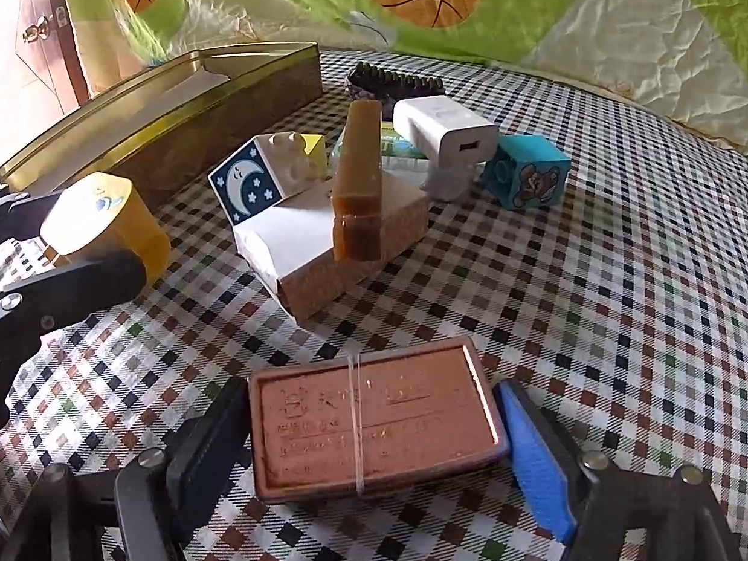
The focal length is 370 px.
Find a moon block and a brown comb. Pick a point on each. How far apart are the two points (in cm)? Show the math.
Moon block: at (249, 182), depth ≈ 15.5 cm
Brown comb: at (358, 182), depth ≈ 12.1 cm
Offset across the image ≈ 5.1 cm
Depth offset = 15.5 - 12.1 = 3.4 cm
Distance = sqrt(offset across the image^2 + depth offset^2) = sqrt(5.1^2 + 3.4^2) = 6.1 cm
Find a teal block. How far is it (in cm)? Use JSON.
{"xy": [527, 173], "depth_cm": 17.5}
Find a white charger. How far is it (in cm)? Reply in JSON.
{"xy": [446, 133], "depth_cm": 15.8}
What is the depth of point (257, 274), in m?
0.158
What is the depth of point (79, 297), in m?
0.087
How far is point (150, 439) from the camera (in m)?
0.109
